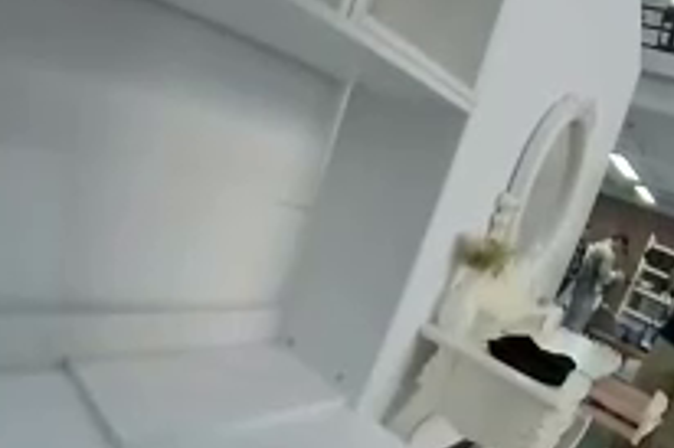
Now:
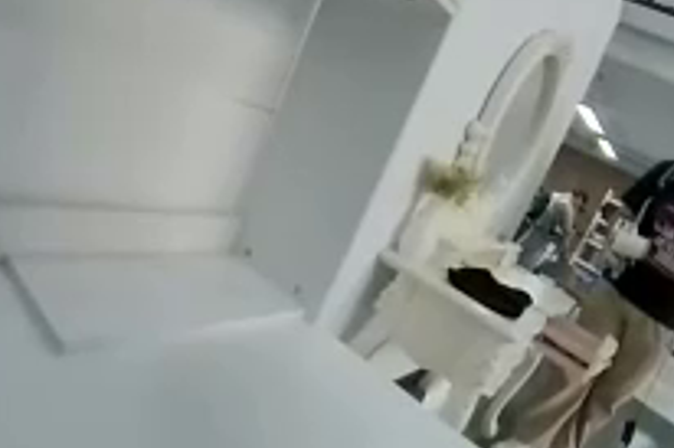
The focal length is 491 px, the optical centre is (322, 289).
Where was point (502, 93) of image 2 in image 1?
[530, 161]
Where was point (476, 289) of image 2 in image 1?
[517, 358]
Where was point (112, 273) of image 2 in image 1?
[165, 370]
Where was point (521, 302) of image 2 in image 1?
[564, 368]
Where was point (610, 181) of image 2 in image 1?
[651, 225]
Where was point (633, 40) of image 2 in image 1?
[657, 87]
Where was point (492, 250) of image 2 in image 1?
[532, 315]
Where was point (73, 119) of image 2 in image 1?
[125, 232]
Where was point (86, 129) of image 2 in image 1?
[137, 240]
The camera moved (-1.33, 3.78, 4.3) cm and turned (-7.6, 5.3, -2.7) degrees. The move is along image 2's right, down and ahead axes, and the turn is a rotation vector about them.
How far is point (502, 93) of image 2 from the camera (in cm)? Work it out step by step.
Same point in image 1: (530, 161)
Lens distortion: too large to triangulate
Depth by eye ≈ 138.1 cm
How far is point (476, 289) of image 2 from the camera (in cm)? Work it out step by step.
Same point in image 1: (517, 358)
Lens distortion: too large to triangulate
Depth by eye ≈ 140.1 cm
